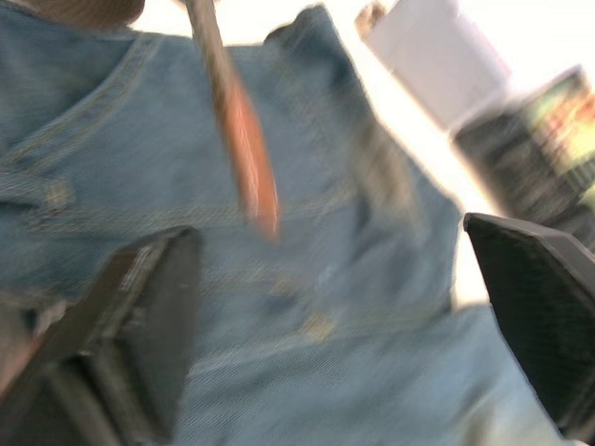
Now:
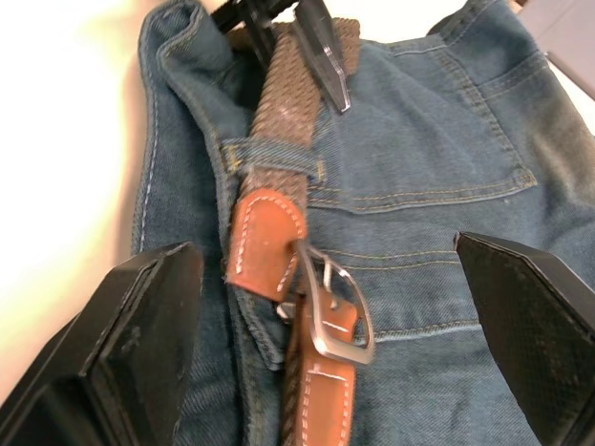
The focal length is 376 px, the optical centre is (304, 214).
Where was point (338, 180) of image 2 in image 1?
[115, 196]
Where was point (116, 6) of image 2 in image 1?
out of view
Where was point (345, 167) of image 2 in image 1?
[128, 181]
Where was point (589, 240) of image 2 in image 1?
[390, 254]
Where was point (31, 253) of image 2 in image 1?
out of view
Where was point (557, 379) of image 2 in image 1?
on the gripper
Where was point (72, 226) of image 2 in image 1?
out of view
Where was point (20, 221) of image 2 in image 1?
out of view
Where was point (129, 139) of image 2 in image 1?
out of view
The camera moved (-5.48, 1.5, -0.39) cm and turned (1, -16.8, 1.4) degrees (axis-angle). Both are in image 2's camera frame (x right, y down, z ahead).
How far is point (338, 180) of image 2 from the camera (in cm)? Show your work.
In image 1: (115, 196)
Lens distortion: small
Corrected for the turn = (115, 196) rotated by (-1, 16.8, -1.4) degrees = (238, 207)
Shift in x = 238 − 338 = -100 px
Pixels from centre = 238 − 304 = -66 px
Depth = (focal length × move right − pixels from centre × move ahead) ÷ shift = (376 × (-5.48) − (-66) × (-0.39)) ÷ (-100) = (-2060.48 − 25.74) ÷ (-100) = -2086.22 ÷ (-100) = 20.9 cm
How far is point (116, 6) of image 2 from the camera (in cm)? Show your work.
In image 1: out of view, so can't triangulate
Depth ≈ 22.9 cm
